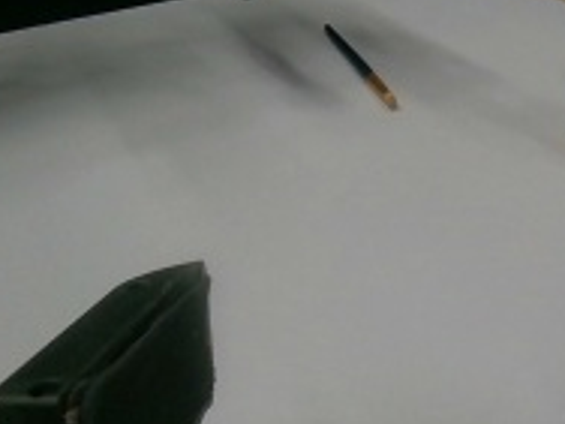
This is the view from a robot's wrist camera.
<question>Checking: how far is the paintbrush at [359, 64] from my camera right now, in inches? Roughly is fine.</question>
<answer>18 in</answer>
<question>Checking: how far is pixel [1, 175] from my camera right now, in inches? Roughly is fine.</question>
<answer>16 in</answer>
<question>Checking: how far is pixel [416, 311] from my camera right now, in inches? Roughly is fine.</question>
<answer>10 in</answer>
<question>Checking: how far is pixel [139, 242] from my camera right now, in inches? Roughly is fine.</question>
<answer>13 in</answer>
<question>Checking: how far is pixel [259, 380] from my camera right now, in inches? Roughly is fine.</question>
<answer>10 in</answer>
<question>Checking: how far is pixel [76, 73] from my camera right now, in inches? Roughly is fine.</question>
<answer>20 in</answer>
